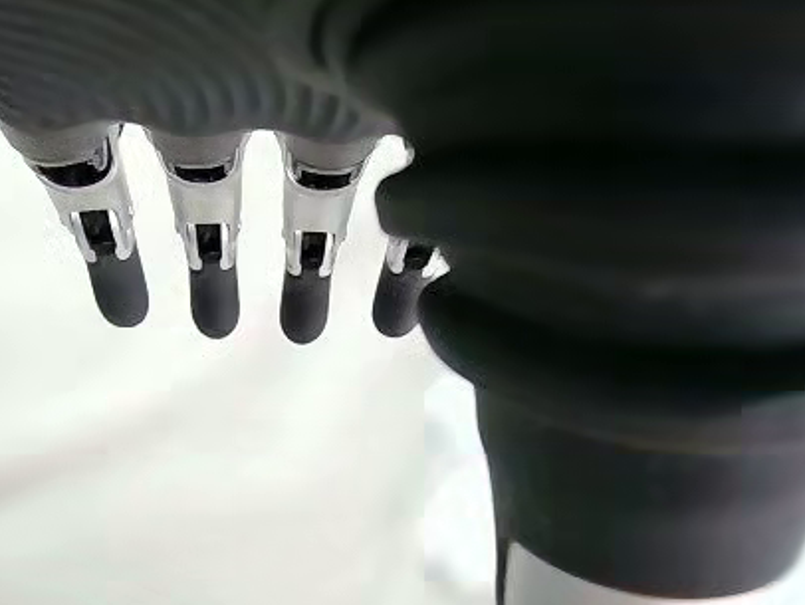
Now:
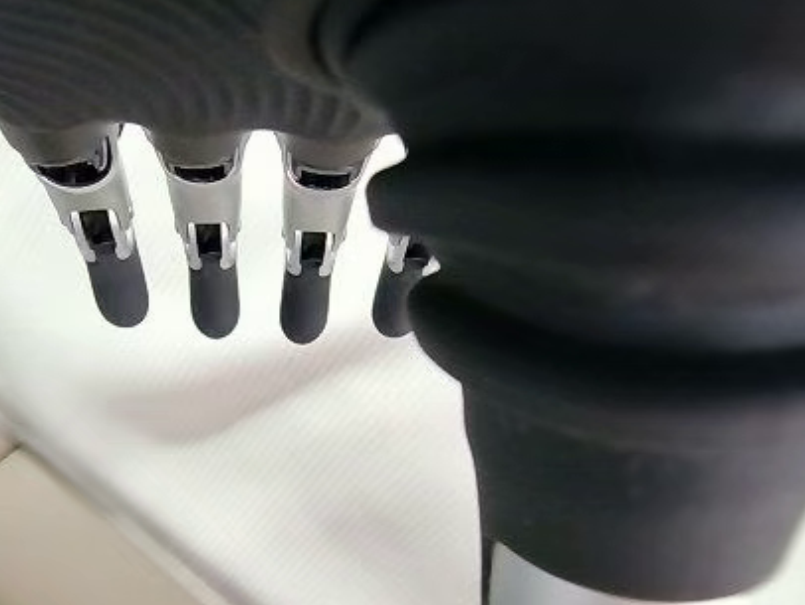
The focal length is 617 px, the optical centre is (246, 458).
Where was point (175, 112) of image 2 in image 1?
on the gripper
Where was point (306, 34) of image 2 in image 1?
on the gripper
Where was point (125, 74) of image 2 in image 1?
on the gripper
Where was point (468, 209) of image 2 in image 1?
on the gripper
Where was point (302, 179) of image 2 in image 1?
on the gripper
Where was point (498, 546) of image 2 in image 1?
on the gripper
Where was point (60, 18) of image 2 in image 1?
on the gripper
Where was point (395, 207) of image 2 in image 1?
on the gripper
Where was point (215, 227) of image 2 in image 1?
on the gripper
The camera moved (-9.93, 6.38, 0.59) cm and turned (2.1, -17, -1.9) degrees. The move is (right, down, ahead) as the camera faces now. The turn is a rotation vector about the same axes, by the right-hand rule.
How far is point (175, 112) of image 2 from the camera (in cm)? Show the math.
In image 1: it moves with the camera, so can't triangulate
Depth by eye ≈ 8.6 cm
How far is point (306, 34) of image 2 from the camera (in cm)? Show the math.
In image 1: it moves with the camera, so can't triangulate
Depth by eye ≈ 6.0 cm
